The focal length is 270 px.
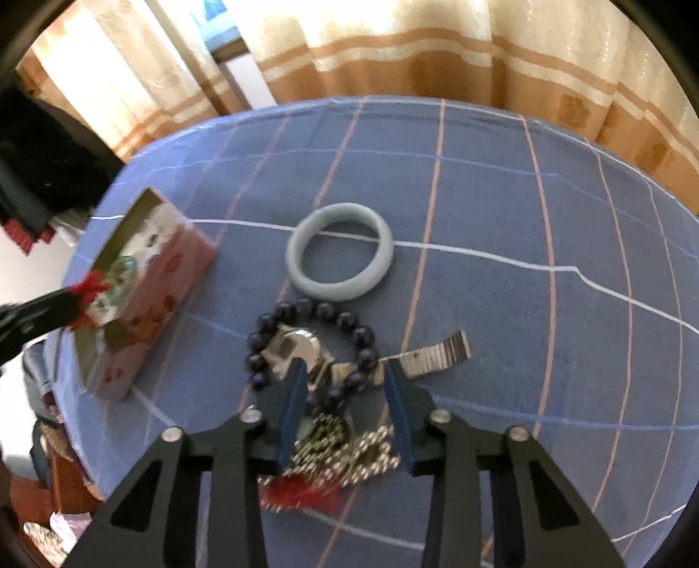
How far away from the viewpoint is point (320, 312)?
0.161 m

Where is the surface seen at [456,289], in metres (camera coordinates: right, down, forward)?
(0.069, -0.005, 0.151)

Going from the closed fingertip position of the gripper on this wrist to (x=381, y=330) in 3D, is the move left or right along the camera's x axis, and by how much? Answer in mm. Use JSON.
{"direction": "right", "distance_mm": 22}

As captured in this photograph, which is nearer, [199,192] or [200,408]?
[200,408]

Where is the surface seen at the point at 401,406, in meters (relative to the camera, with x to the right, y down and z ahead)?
(0.020, 0.037, 0.084)

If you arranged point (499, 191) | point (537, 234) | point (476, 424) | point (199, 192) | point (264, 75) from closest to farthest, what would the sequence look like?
point (476, 424)
point (537, 234)
point (499, 191)
point (199, 192)
point (264, 75)

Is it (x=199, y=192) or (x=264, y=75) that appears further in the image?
(x=264, y=75)

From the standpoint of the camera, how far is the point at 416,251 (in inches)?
6.59

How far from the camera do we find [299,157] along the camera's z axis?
23.3cm

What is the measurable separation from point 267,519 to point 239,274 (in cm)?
18.1

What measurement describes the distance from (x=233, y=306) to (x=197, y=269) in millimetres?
55

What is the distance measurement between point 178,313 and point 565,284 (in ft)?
0.977

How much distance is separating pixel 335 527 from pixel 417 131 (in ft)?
1.032

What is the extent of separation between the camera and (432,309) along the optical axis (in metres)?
0.151

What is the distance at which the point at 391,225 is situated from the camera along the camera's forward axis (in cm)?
18.0

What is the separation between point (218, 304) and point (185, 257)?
0.160 feet

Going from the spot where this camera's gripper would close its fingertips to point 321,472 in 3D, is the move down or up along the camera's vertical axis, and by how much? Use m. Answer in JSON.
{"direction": "down", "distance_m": 0.056}

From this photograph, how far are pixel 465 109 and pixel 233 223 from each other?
0.860 feet

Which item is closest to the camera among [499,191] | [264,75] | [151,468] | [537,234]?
[151,468]

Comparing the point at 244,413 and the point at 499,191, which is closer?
the point at 244,413

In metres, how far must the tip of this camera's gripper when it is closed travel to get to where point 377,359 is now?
0.024

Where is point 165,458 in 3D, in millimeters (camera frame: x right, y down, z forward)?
(-49, 45, 52)

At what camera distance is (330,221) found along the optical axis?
192 millimetres

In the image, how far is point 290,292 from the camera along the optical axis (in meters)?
0.181

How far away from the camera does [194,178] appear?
0.278 m

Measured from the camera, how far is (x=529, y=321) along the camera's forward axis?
0.424 feet

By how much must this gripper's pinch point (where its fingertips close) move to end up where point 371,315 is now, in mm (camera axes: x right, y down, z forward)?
(17, -26, 31)
